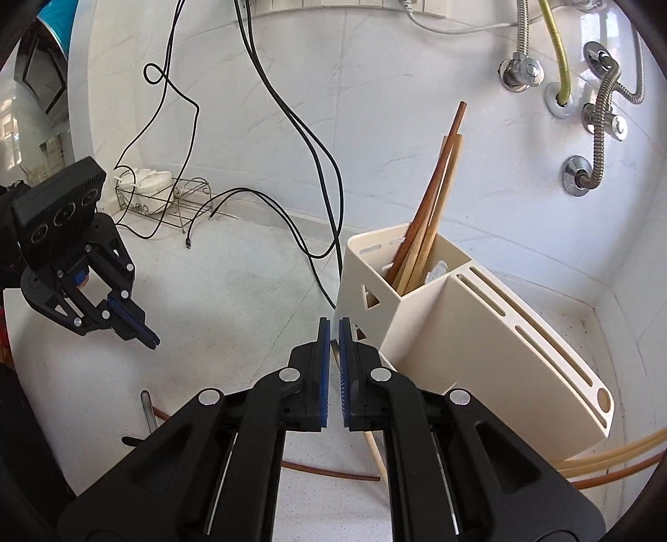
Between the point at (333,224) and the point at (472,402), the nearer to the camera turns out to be the point at (472,402).
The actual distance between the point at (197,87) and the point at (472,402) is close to 587 millimeters.
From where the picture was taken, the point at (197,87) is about 367 millimeters away.
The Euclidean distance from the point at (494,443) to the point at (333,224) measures 401 millimeters.
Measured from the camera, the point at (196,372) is 243 millimeters away.
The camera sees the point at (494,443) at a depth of 47 millimeters.
